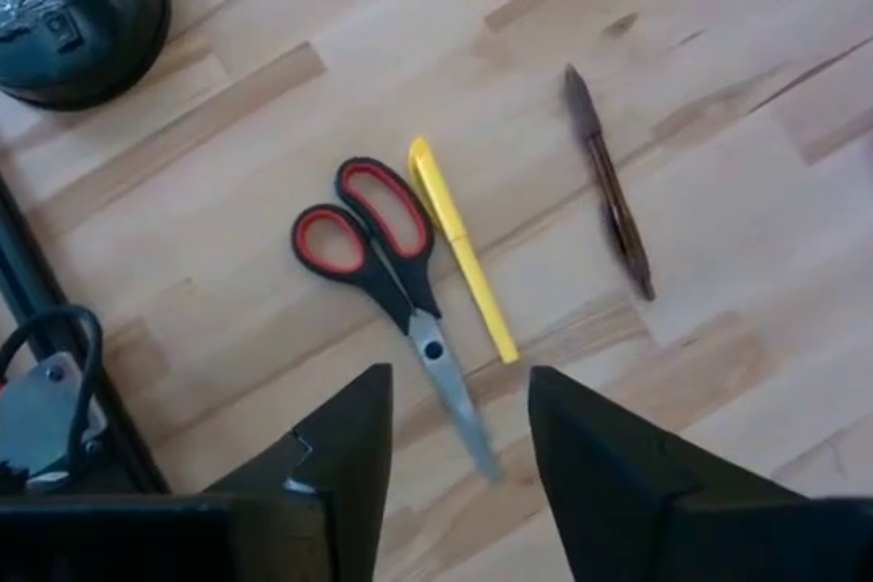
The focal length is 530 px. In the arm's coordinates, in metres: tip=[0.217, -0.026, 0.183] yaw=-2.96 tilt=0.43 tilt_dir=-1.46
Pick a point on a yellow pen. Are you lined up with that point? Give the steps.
Yellow pen: at (461, 251)
Spot straight below the gripper: (422, 355)
Offset right in the picture ≈ 0.022 m
Offset up in the picture ≈ 0.057 m
Picture right, in the arm's axes = (cos(yaw), sin(yaw)) = (cos(-2.96), sin(-2.96)) = (-0.984, -0.181)
Picture up, in the arm's axes = (-sin(yaw), cos(yaw)) = (0.181, -0.984)
Move = offset right · picture right + offset up · picture up = 0.022 · (-0.984, -0.181) + 0.057 · (0.181, -0.984) = (-0.011, -0.060) m
New position = tip + move = (0.217, -0.026) + (-0.011, -0.060) = (0.206, -0.086) m
Distance to move = √((-0.011)² + (-0.060)²) = 0.061 m
Lined up (within 0.02 m)? 0.061 ≥ 0.02, so no
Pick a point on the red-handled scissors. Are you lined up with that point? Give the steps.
Red-handled scissors: at (385, 265)
Spot straight below the gripper: (422, 355)
Offset right in the picture ≈ -0.020 m
Offset up in the picture ≈ 0.049 m
Picture right, in the arm's axes = (cos(yaw), sin(yaw)) = (cos(-2.96), sin(-2.96)) = (-0.984, -0.181)
Picture up, in the arm's axes = (-sin(yaw), cos(yaw)) = (0.181, -0.984)
Move = offset right · picture right + offset up · picture up = -0.020 · (-0.984, -0.181) + 0.049 · (0.181, -0.984) = (0.029, -0.045) m
New position = tip + move = (0.217, -0.026) + (0.029, -0.045) = (0.246, -0.071) m
Distance to move = √(0.029² + (-0.045)²) = 0.054 m
Lined up (within 0.02 m)? 0.054 ≥ 0.02, so no
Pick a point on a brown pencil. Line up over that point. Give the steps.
Brown pencil: at (608, 183)
Spot straight below the gripper: (422, 355)
Offset right in the picture ≈ 0.105 m
Offset up in the picture ≈ 0.097 m
Picture right, in the arm's axes = (cos(yaw), sin(yaw)) = (cos(-2.96), sin(-2.96)) = (-0.984, -0.181)
Picture up, in the arm's axes = (-sin(yaw), cos(yaw)) = (0.181, -0.984)
Move = offset right · picture right + offset up · picture up = 0.105 · (-0.984, -0.181) + 0.097 · (0.181, -0.984) = (-0.086, -0.114) m
New position = tip + move = (0.217, -0.026) + (-0.086, -0.114) = (0.131, -0.140) m
Distance to move = √((-0.086)² + (-0.114)²) = 0.143 m
Lined up to begin with (within 0.02 m)? 0.143 ≥ 0.02, so no
